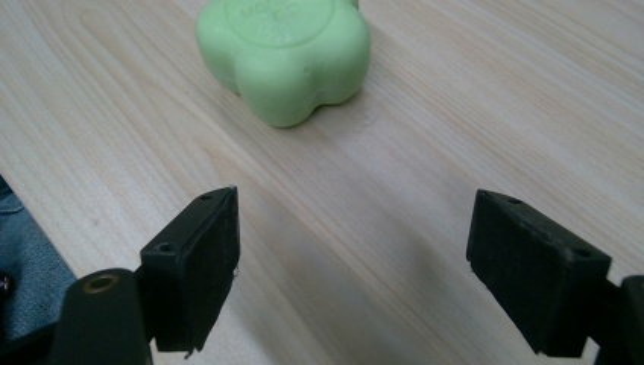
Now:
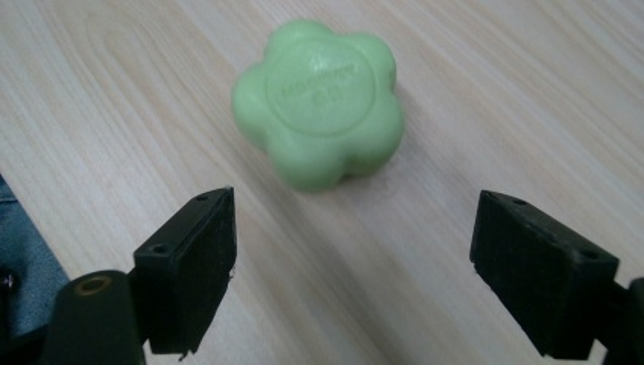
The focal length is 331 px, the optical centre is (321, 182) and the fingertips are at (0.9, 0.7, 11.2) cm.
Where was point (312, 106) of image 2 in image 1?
[273, 22]
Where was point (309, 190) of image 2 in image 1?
[285, 125]
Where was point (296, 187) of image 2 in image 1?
[270, 115]
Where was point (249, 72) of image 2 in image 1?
[209, 4]
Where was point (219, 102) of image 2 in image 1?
[192, 59]
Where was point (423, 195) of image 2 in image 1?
[404, 120]
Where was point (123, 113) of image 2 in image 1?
[106, 87]
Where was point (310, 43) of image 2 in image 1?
out of view
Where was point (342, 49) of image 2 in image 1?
out of view
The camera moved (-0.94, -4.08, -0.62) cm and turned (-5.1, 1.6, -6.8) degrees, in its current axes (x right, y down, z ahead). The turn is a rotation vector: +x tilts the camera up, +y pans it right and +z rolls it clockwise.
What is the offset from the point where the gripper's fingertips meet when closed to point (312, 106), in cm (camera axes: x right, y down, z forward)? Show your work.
In image 1: (273, 22)
Lens distortion: small
With the camera's turn undone = (273, 22) rotated by (5.1, -1.6, 6.8) degrees = (283, -22)
Parallax in y = -22 − 106 = -128 px
Pixels from centre = -22 − 182 = -204 px
Depth = (focal length × move down − pixels from centre × move ahead) ÷ parallax = (331 × (-4.08) − (-204) × (-0.62)) ÷ (-128) = (-1350.48 − 126.48) ÷ (-128) = -1476.96 ÷ (-128) = 11.5 cm
Right of the camera = (x − centre x) × depth ÷ focal length = (312 − 321) × 11.5 ÷ 331 = -0.3 cm
Down from the camera = (y − centre y) × depth ÷ focal length = (106 − 182) × 11.5 ÷ 331 = -2.6 cm
From the fingertips = (right, down, depth) − fingertips = (-0.3, -2.6, 11.5) − (0.9, 0.7, 11.2) = (-1.2, -3.3, 0.3) cm
Would the fingertips close on that exact spot? no
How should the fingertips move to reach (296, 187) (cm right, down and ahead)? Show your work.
In image 1: (270, 115)
Lens distortion: small
With the camera's turn undone = (270, 115) rotated by (5.1, -1.6, 6.8) degrees = (270, 77)
Parallax in y = 77 − 187 = -110 px
Pixels from centre = 77 − 182 = -105 px
Depth = (focal length × move down − pixels from centre × move ahead) ÷ parallax = (331 × (-4.08) − (-105) × (-0.62)) ÷ (-110) = (-1350.48 − 65.1) ÷ (-110) = -1415.58 ÷ (-110) = 12.9 cm
Right of the camera = (x − centre x) × depth ÷ focal length = (296 − 321) × 12.9 ÷ 331 = -1.0 cm
Down from the camera = (y − centre y) × depth ÷ focal length = (187 − 182) × 12.9 ÷ 331 = 0.2 cm
From the fingertips = (right, down, depth) − fingertips = (-1.0, 0.2, 12.9) − (0.9, 0.7, 11.2) = (-1.9, -0.5, 1.7) cm
Would the fingertips close on that exact spot? no
